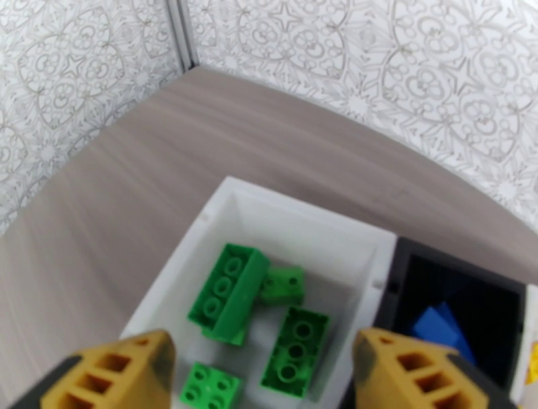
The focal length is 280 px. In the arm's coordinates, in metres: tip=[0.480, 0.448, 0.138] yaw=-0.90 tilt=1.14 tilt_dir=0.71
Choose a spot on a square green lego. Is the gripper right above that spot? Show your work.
Square green lego: pixel (282, 286)
Spot straight below the gripper: (283, 368)
Error right in the picture ≈ 0.002 m
Error up in the picture ≈ 0.060 m
Picture right, in the arm's axes = (cos(yaw), sin(yaw)) = (cos(-0.90), sin(-0.90)) = (0.622, -0.783)
Picture up, in the arm's axes = (-sin(yaw), cos(yaw)) = (0.783, 0.622)
Move = error right × picture right + error up × picture up = 0.002 × (0.622, -0.783) + 0.060 × (0.783, 0.622) = (0.048, 0.036) m
Goal = tip + move = (0.480, 0.448) + (0.048, 0.036) = (0.528, 0.484) m
Distance to move = √(0.048² + 0.036²) = 0.060 m
Lined up (within 0.02 m)? 0.060 ≥ 0.02, so no
